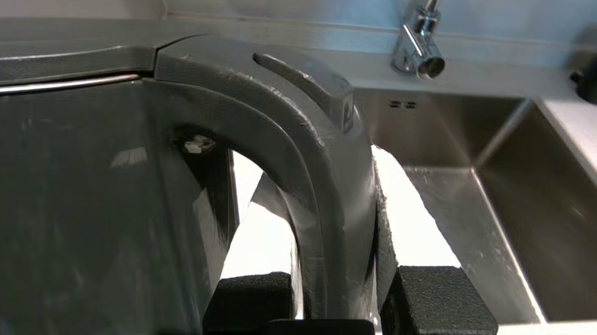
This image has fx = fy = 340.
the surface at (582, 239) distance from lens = 0.53 m.
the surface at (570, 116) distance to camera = 0.59 m.
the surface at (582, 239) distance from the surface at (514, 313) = 0.17 m.
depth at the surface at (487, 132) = 0.69 m.
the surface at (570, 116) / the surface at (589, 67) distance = 0.10 m.
